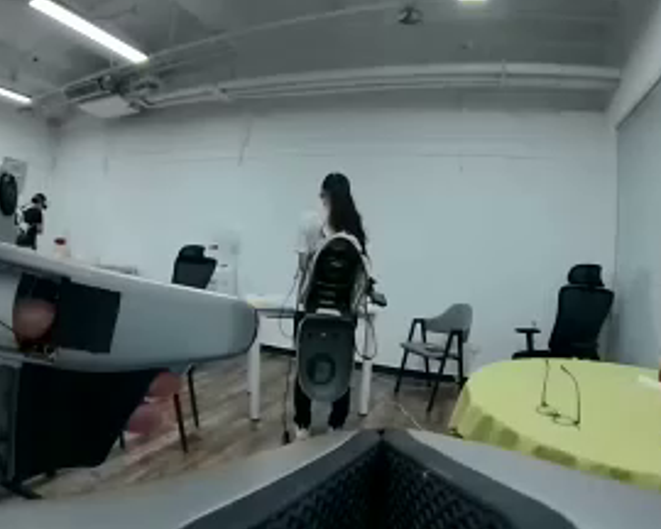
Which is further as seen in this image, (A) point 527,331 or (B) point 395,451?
(A) point 527,331

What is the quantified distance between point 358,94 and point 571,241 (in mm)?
2591

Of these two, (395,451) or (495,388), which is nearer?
(395,451)

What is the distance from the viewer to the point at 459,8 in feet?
8.841

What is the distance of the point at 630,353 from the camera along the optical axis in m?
2.037

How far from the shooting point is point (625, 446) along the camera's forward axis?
1.957 ft

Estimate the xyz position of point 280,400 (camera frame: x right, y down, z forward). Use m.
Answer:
(-0.391, 1.026, 2.746)

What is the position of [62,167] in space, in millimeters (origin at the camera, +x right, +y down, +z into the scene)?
(-4727, -1601, 5747)

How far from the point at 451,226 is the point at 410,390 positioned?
4.959ft

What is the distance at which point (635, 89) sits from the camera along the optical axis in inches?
77.25

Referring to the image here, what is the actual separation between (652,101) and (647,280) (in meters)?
1.201

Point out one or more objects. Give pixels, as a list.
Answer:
- glasses (556,395)

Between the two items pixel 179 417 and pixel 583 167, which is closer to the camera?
pixel 179 417

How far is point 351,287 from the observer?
6.202 feet

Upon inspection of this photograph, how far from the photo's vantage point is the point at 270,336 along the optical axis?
3960 millimetres

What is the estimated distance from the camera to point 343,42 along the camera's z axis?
3.473 meters

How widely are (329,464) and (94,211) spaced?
6.319 metres

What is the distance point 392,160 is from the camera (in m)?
3.504
